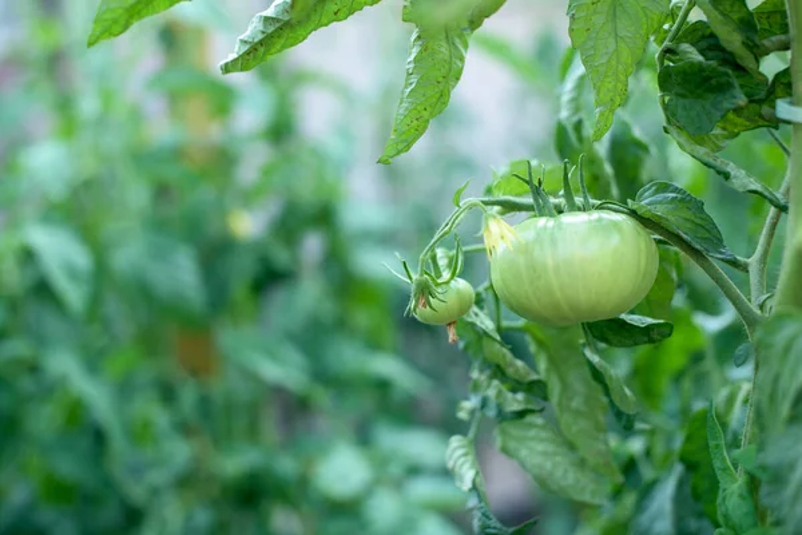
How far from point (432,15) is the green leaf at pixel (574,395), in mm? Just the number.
244

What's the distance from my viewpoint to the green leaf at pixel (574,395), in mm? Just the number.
784

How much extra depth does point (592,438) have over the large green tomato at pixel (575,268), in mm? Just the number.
187

